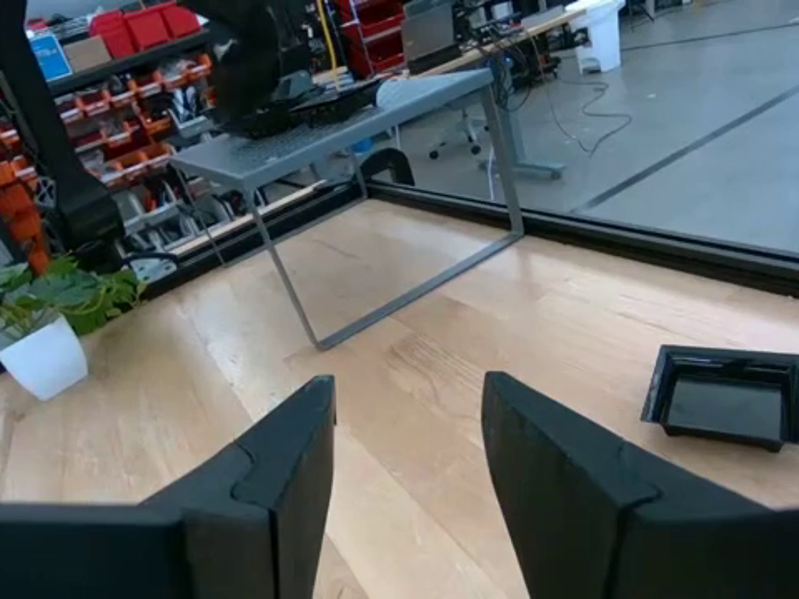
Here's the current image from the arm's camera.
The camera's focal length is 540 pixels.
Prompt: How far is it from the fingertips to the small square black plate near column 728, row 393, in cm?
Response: About 23.9 centimetres straight-line.

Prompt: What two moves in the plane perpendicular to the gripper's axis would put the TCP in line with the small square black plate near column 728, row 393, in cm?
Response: You'd move 17.7 centimetres right and 8.1 centimetres down.

